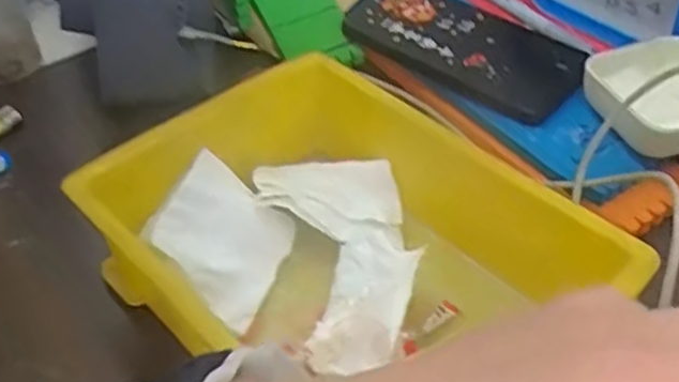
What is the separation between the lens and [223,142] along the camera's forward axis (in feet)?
1.485

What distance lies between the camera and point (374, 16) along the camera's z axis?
0.564m

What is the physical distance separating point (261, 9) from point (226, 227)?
25.6cm

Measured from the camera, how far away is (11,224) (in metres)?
0.461

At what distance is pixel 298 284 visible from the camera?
0.427m

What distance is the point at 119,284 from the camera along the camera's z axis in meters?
0.437

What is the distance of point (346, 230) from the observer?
1.385ft

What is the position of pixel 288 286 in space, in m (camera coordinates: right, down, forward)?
(-0.029, 0.054, 0.422)

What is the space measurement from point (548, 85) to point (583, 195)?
9.6 cm

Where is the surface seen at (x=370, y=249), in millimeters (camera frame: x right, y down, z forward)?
(17, 33, 414)

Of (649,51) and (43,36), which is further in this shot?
(43,36)

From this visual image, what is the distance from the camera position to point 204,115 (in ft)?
1.442

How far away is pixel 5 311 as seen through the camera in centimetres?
49.7

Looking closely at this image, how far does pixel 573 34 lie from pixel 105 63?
13.70 inches

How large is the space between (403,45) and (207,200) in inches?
8.20

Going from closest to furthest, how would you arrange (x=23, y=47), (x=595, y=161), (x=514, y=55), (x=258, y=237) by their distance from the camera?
(x=258, y=237), (x=595, y=161), (x=514, y=55), (x=23, y=47)

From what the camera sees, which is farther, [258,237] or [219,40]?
[219,40]

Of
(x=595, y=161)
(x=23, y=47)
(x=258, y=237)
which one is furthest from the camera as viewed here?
(x=23, y=47)

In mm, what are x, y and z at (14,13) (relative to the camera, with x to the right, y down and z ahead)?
(-257, -141, 585)

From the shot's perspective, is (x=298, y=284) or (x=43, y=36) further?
(x=43, y=36)

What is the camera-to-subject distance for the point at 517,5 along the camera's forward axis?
0.579 meters

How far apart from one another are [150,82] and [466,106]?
0.767ft

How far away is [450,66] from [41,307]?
324 millimetres
